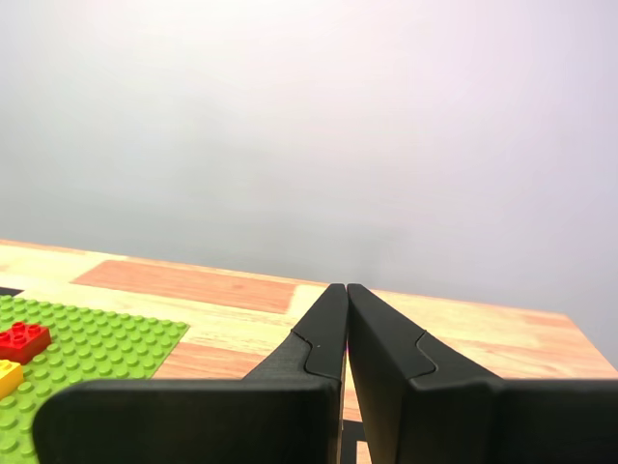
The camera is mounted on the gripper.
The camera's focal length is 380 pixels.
Tell which is farther away: the surface at (386, 255) or the surface at (27, 254). Return JSON.
=> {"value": "surface at (386, 255)"}
Is the surface at (477, 220) nearer to the point the photo was taken from than the surface at (458, 350)? Return JSON.
=> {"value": false}
Find the depth of the surface at (487, 157). Report lengths in centimetres. Return JSON.
=> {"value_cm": 91.7}
the depth at the surface at (443, 268)? Report lengths in centimetres. Return JSON.
=> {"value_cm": 103.5}
Please report the distance between the lens and the surface at (5, 171). Report lengths in centimetres. Return JSON.
=> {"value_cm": 111.2}
